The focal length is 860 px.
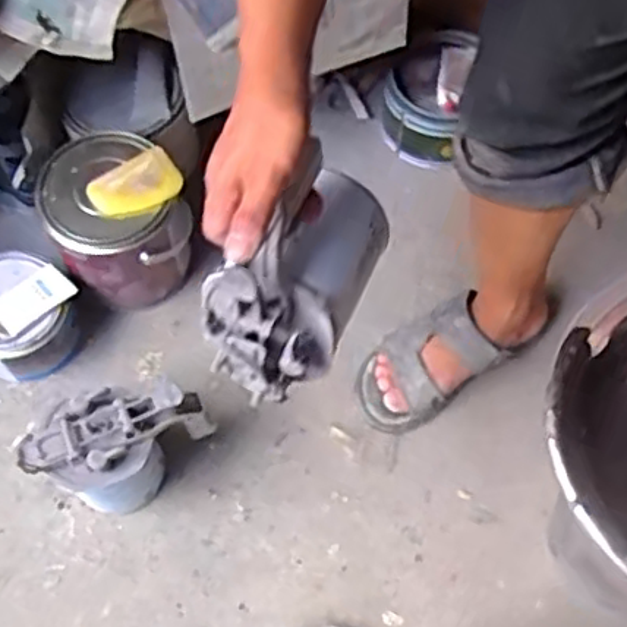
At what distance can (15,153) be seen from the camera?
1063 millimetres

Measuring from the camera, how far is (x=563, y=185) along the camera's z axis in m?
0.780

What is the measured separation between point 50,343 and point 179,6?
1.366 ft

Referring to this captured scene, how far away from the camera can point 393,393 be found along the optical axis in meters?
1.008

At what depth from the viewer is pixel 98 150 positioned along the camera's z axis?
0.999 meters

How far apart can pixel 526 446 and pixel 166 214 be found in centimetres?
50.2

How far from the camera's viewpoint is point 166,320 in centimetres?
108.9

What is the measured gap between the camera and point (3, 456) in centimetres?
102.4

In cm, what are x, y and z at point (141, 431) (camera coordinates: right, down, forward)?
(-17.7, 12.2, 86.6)

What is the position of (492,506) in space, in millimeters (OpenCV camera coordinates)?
(207, 225, 992)

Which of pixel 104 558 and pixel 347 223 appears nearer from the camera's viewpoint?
pixel 347 223

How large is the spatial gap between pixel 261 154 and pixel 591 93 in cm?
27.1

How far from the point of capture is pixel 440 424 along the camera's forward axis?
102.7 cm

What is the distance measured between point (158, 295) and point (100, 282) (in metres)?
0.090

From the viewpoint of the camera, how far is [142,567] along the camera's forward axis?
948mm

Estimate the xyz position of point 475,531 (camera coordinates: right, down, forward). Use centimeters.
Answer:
(18.4, 25.1, 97.7)

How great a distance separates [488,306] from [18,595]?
0.616 metres

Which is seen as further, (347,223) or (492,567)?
(492,567)

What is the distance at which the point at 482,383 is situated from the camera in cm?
105.5

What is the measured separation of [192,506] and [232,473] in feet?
0.194
